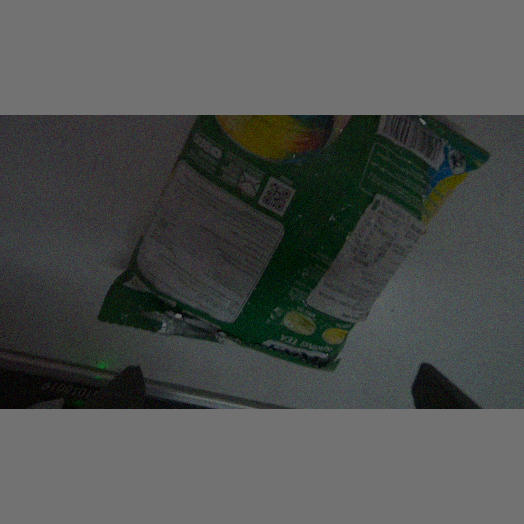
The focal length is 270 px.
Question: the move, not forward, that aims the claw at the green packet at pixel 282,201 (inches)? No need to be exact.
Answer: Right: 0 inches / up: 2 inches.

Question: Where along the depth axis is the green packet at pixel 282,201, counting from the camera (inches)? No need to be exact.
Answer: About 5 inches.

